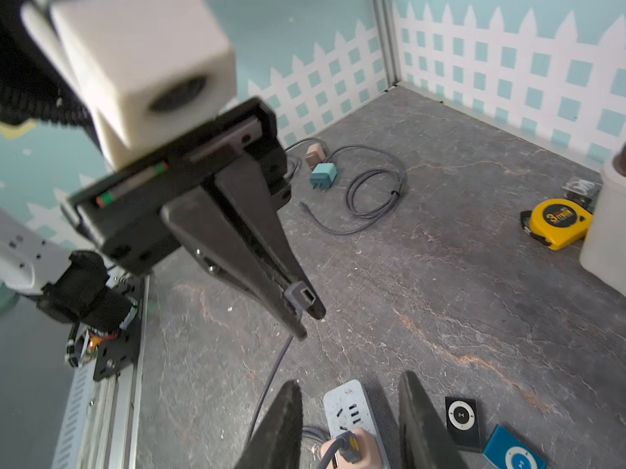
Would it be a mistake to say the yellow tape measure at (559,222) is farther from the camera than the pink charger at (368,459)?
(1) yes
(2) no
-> (2)
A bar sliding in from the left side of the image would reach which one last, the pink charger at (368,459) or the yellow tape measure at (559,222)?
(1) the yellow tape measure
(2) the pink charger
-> (1)
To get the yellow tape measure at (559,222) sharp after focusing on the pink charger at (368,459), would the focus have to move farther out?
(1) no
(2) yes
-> (2)
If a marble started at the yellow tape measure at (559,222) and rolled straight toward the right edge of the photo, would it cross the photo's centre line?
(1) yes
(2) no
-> (2)
